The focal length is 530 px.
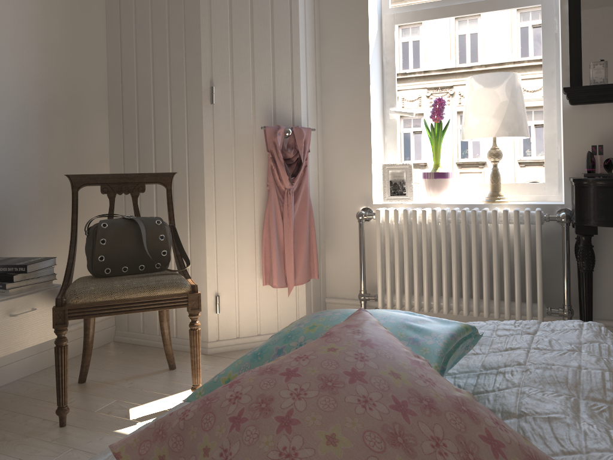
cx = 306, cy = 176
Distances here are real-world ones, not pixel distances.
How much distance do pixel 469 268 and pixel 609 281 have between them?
62cm

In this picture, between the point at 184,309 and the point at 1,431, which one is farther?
the point at 184,309

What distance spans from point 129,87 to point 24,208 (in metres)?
0.81

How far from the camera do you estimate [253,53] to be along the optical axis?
2.68 metres

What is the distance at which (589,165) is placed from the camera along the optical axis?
93.1 inches

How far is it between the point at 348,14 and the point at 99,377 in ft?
7.26

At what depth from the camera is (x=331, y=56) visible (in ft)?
9.84

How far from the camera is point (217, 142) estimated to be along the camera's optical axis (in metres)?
2.61

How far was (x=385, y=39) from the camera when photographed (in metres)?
3.12

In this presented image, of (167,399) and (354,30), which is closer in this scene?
(167,399)

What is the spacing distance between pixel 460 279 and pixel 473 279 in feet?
0.39

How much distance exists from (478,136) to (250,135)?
1.13m

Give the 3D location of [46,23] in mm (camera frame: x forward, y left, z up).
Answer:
(2492, 1224, 722)

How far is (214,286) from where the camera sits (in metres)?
2.60

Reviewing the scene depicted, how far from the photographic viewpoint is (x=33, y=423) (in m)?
1.89

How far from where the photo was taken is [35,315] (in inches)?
79.7

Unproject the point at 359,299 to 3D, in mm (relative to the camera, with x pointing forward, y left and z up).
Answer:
(2831, -284, -656)

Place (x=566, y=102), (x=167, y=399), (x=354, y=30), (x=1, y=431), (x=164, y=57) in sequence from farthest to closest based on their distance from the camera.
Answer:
(x=354, y=30) > (x=164, y=57) > (x=566, y=102) > (x=167, y=399) > (x=1, y=431)

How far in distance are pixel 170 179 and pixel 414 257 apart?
1.25 m

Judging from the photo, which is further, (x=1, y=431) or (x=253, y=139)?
(x=253, y=139)

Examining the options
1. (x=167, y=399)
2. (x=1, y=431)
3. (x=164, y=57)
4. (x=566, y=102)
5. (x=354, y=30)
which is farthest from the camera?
(x=354, y=30)

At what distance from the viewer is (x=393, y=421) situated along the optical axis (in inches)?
19.2

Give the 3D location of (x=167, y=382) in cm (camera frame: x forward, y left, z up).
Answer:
(224, 59, -87)
